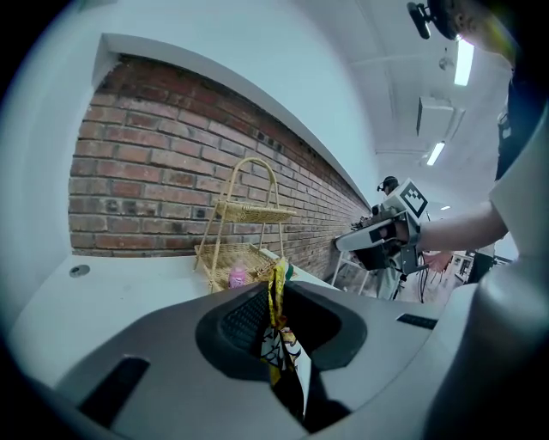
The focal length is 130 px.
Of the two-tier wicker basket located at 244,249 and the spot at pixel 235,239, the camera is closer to the two-tier wicker basket located at 244,249.
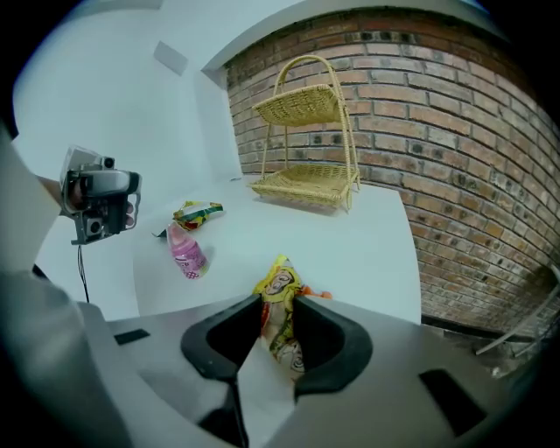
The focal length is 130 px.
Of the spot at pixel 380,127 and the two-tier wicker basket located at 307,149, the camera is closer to the spot at pixel 380,127.
